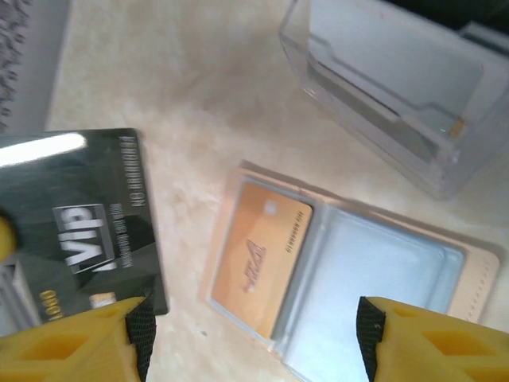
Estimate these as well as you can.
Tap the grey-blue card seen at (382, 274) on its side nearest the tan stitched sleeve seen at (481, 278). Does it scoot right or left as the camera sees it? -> left
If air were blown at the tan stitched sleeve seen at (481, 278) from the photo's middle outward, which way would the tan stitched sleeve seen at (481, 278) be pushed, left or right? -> right
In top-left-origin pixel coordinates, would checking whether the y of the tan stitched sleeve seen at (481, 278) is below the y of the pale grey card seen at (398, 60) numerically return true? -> no
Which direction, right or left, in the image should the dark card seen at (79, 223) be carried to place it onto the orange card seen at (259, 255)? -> right
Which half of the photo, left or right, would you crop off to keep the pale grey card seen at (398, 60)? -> left
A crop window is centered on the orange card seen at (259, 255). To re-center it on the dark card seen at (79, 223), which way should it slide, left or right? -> left
